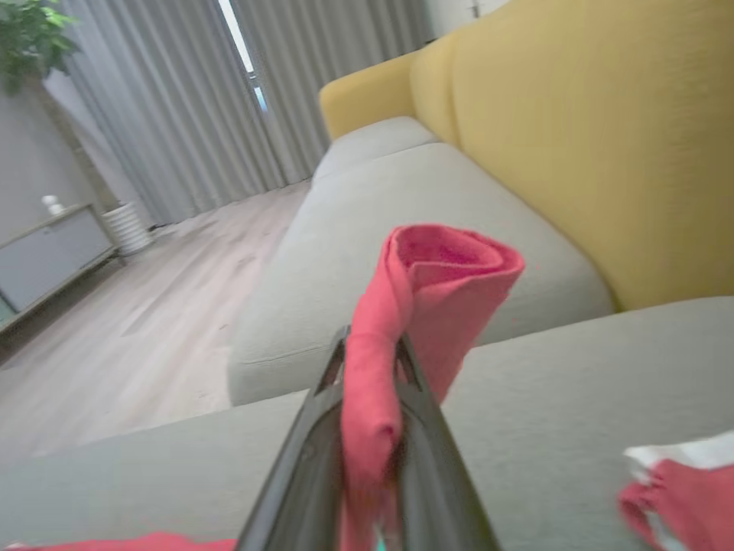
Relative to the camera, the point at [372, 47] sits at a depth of 3.1 meters.
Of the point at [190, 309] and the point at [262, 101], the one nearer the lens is the point at [190, 309].
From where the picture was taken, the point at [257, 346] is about 0.5 meters away.
